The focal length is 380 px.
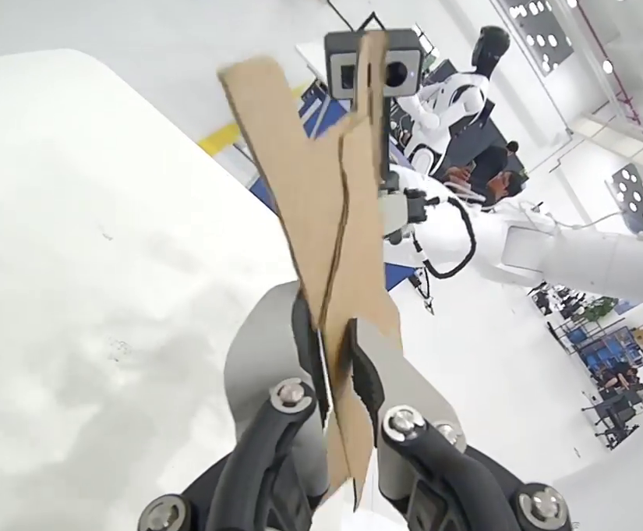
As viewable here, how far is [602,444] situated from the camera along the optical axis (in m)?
4.333

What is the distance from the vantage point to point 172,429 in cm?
32.7

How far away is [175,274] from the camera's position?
44.8cm

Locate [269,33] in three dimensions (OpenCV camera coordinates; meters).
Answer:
(-0.572, -2.575, 4.552)

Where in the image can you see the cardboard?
[337,228]

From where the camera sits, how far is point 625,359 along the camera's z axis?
5.098 meters

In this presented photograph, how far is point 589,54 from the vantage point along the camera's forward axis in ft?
19.255

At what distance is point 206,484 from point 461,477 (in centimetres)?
5.6

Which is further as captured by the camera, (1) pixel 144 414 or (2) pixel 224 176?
(2) pixel 224 176

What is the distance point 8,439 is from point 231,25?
13.951 ft

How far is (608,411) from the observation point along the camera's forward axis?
4.653m

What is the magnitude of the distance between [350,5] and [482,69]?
5087 mm

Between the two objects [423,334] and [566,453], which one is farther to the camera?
[566,453]

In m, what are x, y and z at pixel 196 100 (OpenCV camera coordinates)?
(-0.733, -0.970, 2.425)

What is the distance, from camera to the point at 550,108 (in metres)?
6.261

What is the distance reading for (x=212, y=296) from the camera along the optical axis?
0.465 metres

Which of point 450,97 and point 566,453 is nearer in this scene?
point 450,97

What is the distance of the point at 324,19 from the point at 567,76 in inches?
159.82
